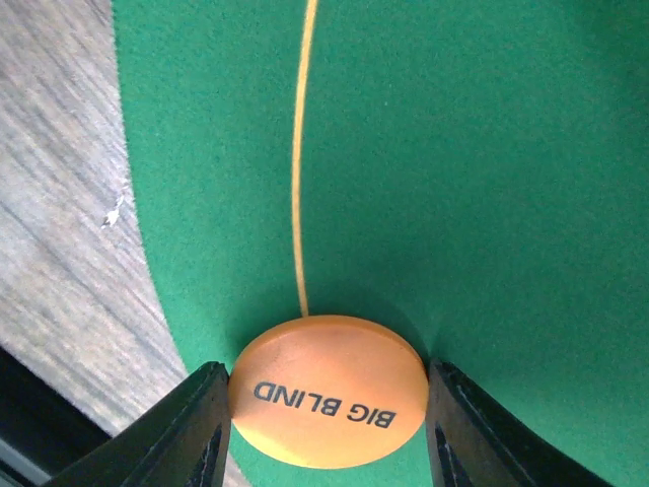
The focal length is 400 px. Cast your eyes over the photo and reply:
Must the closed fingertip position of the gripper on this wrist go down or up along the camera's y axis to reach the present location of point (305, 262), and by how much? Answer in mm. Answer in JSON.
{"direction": "up", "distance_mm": 30}

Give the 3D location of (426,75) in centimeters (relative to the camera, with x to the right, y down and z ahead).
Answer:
(1.8, -2.9, 6.7)

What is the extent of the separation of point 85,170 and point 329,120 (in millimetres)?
56

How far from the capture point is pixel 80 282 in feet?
0.333

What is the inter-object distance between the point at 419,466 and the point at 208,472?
59 mm

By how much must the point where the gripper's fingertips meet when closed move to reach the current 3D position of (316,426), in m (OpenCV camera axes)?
(-0.003, 0.011, 0.002)

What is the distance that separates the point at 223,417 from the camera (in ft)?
0.310

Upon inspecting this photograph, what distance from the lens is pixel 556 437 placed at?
3.86 inches

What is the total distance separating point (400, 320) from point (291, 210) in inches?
1.38

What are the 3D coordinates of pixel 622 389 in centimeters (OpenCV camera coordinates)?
(6.8, 3.3, 8.9)

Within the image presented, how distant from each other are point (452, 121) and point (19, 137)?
9.1 centimetres

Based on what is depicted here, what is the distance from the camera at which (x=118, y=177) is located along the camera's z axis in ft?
0.283

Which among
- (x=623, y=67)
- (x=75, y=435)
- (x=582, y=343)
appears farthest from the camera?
(x=75, y=435)

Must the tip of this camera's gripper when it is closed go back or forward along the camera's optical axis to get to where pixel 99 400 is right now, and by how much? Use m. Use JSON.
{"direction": "forward", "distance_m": 0.027}

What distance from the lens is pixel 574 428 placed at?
0.315 ft

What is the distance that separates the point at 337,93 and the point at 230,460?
0.113 meters

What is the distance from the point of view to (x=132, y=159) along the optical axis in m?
0.082

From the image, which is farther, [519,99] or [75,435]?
[75,435]

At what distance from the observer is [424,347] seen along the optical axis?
92 mm

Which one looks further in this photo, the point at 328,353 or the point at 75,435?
the point at 75,435

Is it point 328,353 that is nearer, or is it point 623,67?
point 623,67

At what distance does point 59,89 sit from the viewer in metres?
0.080

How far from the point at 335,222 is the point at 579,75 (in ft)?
0.161

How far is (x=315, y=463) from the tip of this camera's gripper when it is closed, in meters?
0.024

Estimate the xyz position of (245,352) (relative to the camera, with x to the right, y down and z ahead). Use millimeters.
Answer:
(-17, 25, 90)

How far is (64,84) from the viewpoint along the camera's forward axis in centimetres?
7.9

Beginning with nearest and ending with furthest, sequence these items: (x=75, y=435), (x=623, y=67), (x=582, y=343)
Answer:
(x=623, y=67) → (x=582, y=343) → (x=75, y=435)
